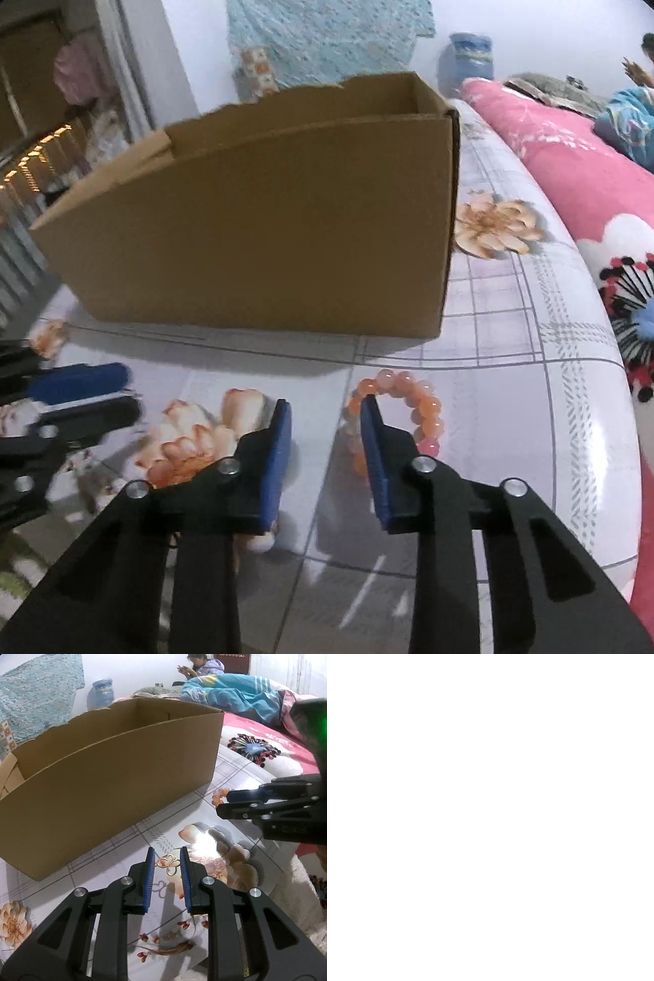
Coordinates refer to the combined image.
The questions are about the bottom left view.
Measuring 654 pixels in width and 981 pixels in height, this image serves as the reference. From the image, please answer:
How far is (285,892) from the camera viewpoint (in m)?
0.12

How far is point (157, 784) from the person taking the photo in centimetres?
16.4

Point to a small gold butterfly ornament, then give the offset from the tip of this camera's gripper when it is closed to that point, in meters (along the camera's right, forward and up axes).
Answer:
[168,865], offset (0.002, 0.024, -0.017)

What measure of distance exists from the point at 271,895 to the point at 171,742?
190 millimetres

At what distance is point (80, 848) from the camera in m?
0.15

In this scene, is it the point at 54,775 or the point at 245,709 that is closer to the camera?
the point at 54,775

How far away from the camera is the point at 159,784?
0.17 m

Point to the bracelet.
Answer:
(218, 797)

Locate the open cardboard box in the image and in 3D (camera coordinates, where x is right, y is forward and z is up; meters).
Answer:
[106, 779], at (-0.047, 0.119, 0.031)

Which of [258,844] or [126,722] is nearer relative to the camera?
[258,844]

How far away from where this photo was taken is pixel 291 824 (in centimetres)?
7.9

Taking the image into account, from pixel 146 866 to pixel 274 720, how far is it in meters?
0.68

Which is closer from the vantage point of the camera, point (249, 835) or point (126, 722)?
point (249, 835)

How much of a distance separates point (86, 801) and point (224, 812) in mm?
137

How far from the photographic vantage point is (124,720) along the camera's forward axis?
280 mm

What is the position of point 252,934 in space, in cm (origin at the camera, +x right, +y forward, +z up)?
(3.6, 4.2, -4.9)

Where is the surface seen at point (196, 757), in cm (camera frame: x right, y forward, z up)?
(3.9, 17.3, 7.2)

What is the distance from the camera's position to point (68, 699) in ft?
3.94

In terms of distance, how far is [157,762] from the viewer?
14.1 cm

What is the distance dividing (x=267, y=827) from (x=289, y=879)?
0.10m

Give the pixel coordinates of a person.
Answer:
(202, 666)
